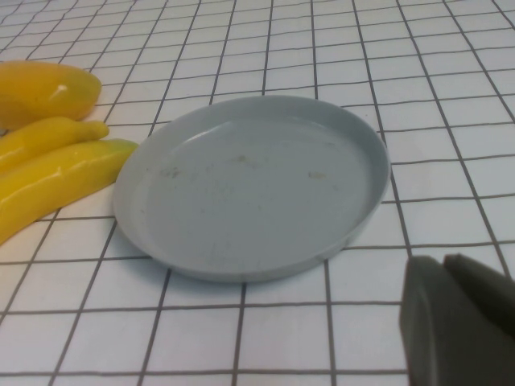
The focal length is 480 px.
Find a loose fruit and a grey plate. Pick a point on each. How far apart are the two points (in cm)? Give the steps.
Loose fruit: pixel (40, 92), depth ≈ 41.3 cm
Grey plate: pixel (250, 185), depth ≈ 34.2 cm
Offset across the image ≈ 19.5 cm
Depth offset = 41.3 - 34.2 = 7.1 cm
Total distance = sqrt(offset across the image^2 + depth offset^2) = sqrt(19.5^2 + 7.1^2) = 20.8 cm
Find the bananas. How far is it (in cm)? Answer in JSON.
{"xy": [56, 181], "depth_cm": 33.7}
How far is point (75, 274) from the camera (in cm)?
30.3
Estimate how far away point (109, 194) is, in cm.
35.7
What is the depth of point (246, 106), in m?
0.398
